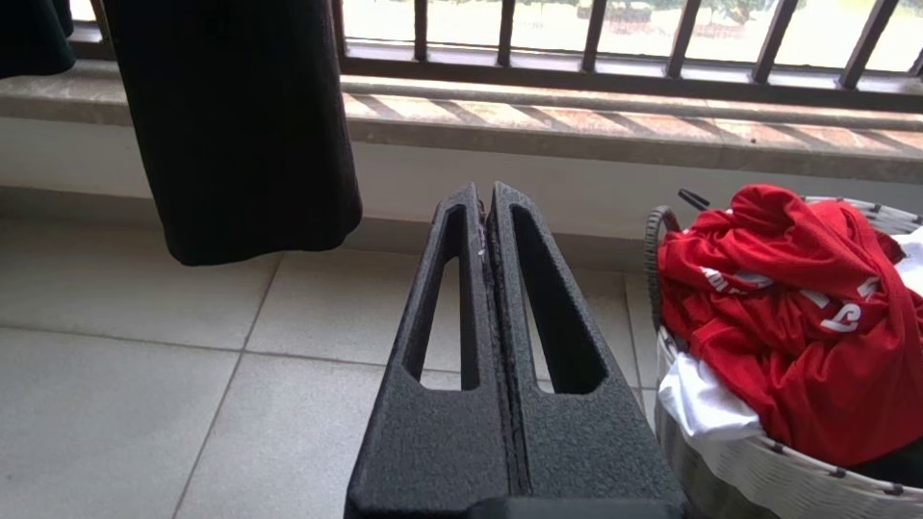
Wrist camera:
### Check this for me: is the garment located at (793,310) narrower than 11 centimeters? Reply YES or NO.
NO

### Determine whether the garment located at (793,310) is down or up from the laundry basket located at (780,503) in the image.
up

